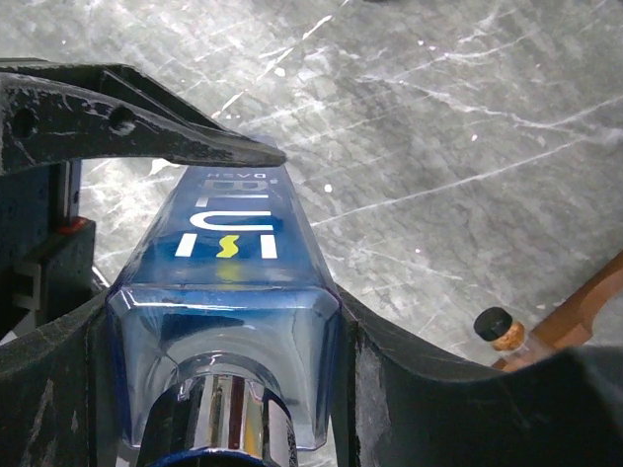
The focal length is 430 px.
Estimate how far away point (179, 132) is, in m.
0.143
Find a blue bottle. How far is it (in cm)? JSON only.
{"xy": [224, 300], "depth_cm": 11.0}
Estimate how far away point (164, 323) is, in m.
0.110
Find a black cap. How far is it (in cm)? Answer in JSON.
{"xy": [492, 323], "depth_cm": 33.1}
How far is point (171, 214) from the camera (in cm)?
16.1
